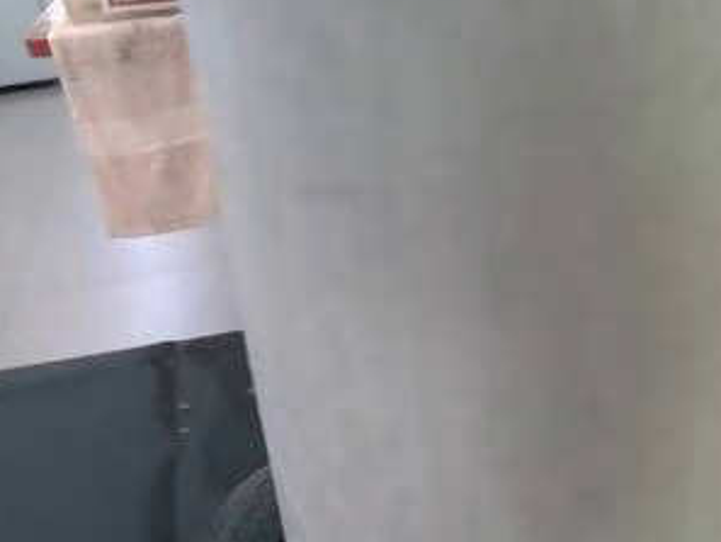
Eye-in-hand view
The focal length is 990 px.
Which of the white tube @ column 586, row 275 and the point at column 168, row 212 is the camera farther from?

The point at column 168, row 212

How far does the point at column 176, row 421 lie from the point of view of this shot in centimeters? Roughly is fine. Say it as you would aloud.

Thirty-six centimetres

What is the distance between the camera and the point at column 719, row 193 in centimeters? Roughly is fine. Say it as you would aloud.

Five centimetres

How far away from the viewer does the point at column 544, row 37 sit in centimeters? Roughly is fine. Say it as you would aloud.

Five centimetres

